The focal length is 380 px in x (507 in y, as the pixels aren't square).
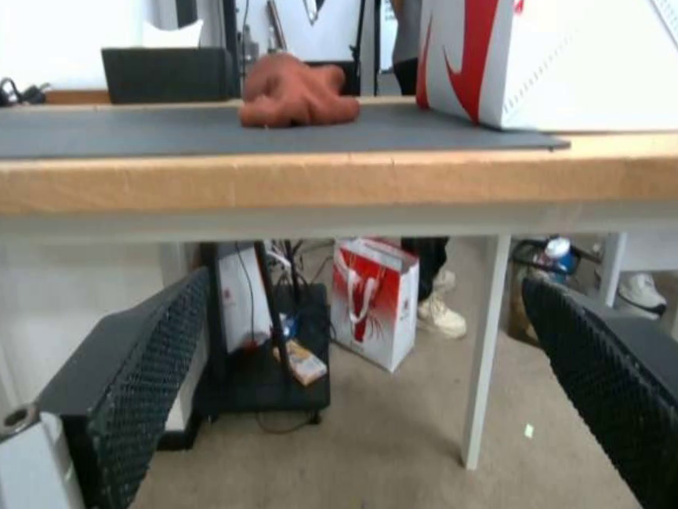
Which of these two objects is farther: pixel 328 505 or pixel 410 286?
pixel 410 286

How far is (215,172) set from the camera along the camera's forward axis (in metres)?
0.26

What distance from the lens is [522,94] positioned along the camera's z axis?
1.201ft

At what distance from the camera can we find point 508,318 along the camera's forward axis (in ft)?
5.62

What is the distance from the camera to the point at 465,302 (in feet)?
6.12

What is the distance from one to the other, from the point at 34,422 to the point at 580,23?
43.1cm

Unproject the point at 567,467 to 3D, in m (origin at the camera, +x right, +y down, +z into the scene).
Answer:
(0.654, 0.459, 1.107)

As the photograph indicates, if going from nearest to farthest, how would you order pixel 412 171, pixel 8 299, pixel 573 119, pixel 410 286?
pixel 412 171
pixel 573 119
pixel 8 299
pixel 410 286

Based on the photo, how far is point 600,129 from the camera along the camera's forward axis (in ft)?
1.26

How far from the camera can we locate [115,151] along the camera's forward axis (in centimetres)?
28.5

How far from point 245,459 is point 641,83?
3.695ft

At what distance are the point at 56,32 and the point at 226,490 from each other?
0.97 m

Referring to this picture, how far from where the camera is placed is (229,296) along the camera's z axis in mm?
1288

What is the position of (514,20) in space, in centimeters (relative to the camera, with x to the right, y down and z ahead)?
(15.4, -15.5, 34.6)

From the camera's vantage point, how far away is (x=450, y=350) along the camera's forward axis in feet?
5.04

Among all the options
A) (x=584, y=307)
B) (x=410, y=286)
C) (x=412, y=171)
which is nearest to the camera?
(x=584, y=307)

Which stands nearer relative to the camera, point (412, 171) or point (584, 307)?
point (584, 307)

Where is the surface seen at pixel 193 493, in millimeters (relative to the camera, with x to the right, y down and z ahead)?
(-408, 503, 1052)

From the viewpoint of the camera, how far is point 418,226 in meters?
0.30

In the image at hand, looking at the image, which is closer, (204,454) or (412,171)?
(412,171)

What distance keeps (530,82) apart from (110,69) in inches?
28.97

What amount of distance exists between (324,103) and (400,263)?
1035 millimetres

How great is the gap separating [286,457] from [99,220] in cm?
98.7
